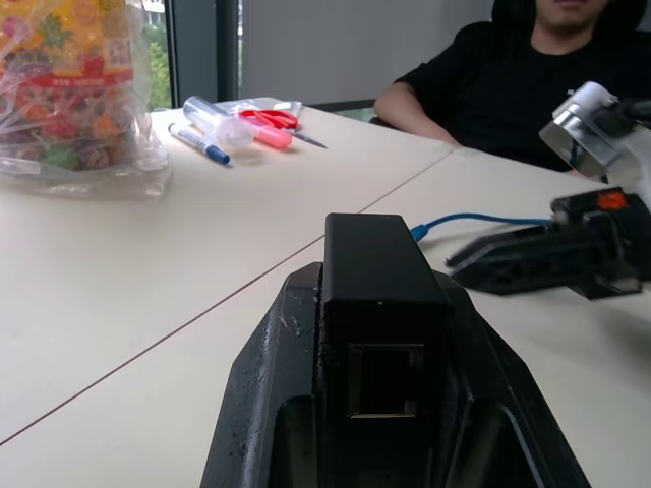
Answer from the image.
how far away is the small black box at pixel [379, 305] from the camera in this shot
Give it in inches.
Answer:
2.4 inches.
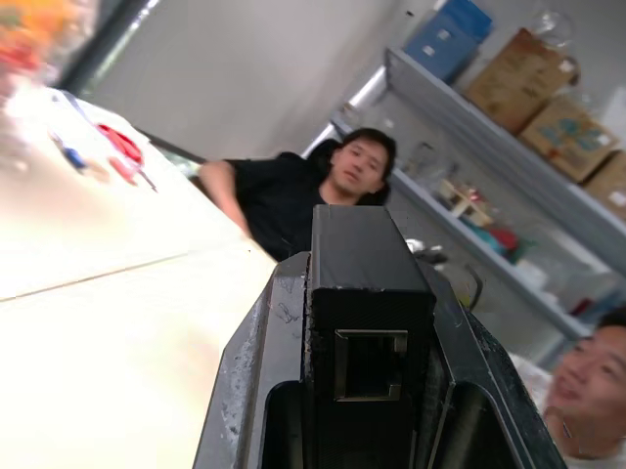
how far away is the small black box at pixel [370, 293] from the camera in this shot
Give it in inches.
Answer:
2.4 inches.
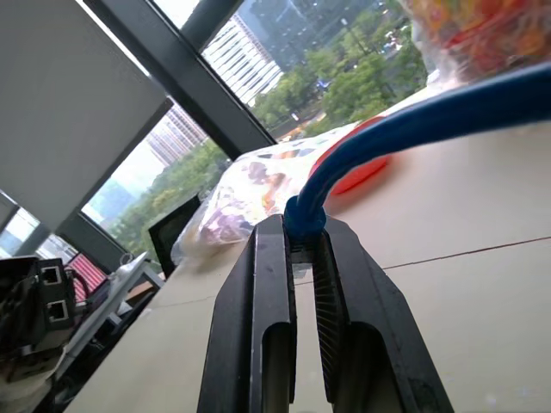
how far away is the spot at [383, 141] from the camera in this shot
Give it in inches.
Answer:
2.3 inches.
